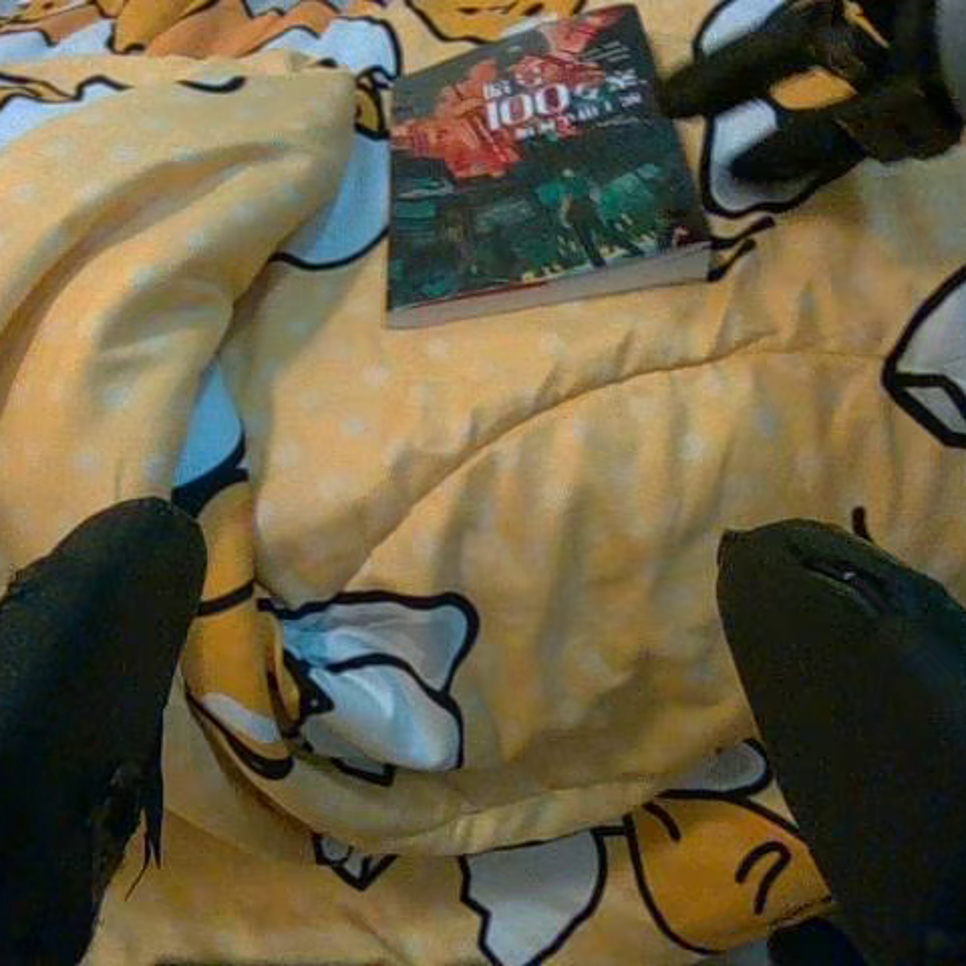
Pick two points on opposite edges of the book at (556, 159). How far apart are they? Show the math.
True size ≈ 13.7 cm
Opposite edges: (390, 187), (676, 139)
Size in the image = sqrt((676 - 390)^2 + (187 - 139)^2) = 290 px
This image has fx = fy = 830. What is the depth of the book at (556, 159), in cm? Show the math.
Depth = focal length * true size / size in the image = 830 * 13.7 / 290 = 39.2 cm
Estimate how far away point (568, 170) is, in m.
0.39
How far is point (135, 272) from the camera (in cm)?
31.4
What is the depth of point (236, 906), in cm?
44.6
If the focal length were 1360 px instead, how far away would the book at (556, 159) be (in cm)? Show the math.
Depth = focal length * true size / size in the image = 1360 * 13.7 / 290 = 64.2 cm
